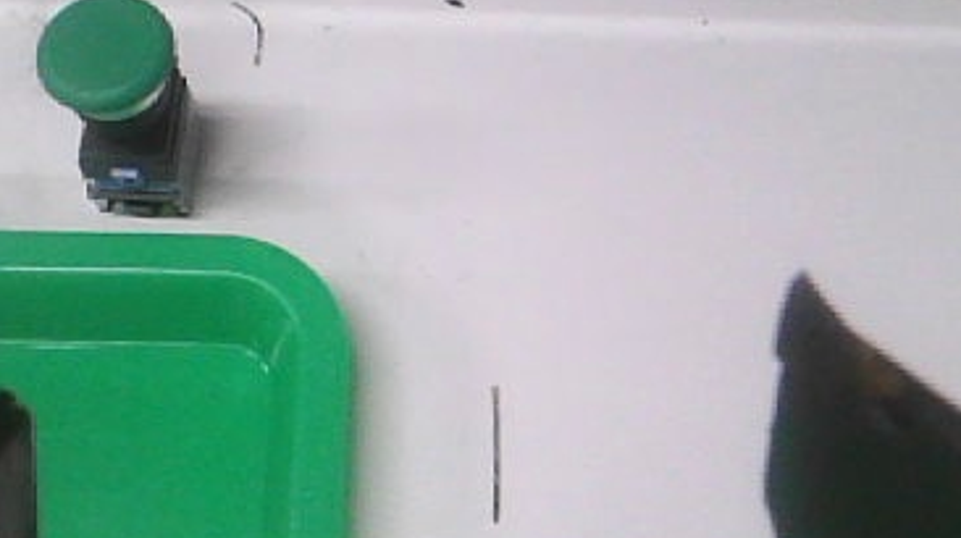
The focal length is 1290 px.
Query: What forward distance along the approach axis separates the fingertips from the green tray at pixel (177, 366)?
Result: 9.0in in the pointing direction.
Query: How much left-right adjustment before the fingers are lined up with the green tray at pixel (177, 366)?
Result: 2.4in to the left or so.
Query: Can you tell how far the green button at pixel (106, 45) is from the camera?
Result: About 13.9in from the camera.
Query: Do we move right or left to line up with the green button at pixel (106, 45)?
Result: Left, that's it.
